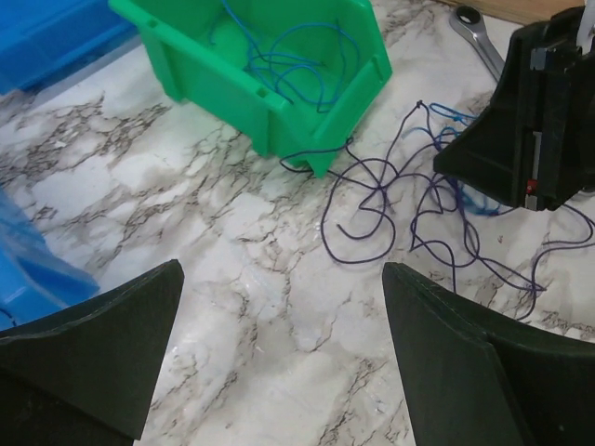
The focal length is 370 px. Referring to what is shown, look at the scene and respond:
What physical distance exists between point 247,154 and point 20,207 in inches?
6.88

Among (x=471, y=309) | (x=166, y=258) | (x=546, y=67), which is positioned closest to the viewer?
(x=471, y=309)

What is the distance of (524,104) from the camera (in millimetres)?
188

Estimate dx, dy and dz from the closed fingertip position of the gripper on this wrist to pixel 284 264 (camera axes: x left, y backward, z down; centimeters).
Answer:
(0.6, -12.9, 0.9)

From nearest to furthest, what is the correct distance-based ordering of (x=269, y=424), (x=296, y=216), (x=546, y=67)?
(x=546, y=67) → (x=269, y=424) → (x=296, y=216)

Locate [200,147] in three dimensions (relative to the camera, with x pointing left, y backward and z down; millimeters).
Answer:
(83, -301, -66)

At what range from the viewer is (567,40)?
17.0 centimetres

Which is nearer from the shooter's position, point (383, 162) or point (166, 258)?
point (166, 258)

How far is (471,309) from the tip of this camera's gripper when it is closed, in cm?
7.5

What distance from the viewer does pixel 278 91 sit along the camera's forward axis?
32.4 centimetres

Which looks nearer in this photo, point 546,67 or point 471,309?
point 471,309

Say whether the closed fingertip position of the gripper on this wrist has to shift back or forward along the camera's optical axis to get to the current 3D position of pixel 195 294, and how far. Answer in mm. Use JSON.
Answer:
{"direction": "forward", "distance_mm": 115}

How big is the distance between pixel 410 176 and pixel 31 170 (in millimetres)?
306

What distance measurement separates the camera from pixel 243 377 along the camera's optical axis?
25.0 cm

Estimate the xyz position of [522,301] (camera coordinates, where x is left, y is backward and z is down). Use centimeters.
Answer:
(-17.9, -29.1, 6.0)

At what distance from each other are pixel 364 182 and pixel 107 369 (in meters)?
0.253

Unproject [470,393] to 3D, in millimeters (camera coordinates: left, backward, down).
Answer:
(-36, -76, 35)

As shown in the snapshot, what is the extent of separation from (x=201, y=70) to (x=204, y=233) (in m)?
0.118

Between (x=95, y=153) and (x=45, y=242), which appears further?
(x=95, y=153)

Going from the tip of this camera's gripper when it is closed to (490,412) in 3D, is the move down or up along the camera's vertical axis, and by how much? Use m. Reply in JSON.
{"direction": "down", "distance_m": 0.017}

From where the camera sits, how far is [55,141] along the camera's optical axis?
11.36 inches

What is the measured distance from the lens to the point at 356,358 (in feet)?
0.861

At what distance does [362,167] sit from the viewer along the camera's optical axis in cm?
31.3

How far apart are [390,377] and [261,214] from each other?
0.155 m

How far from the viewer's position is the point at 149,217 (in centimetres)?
27.8

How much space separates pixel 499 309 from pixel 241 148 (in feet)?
0.810

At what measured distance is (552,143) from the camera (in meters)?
0.181
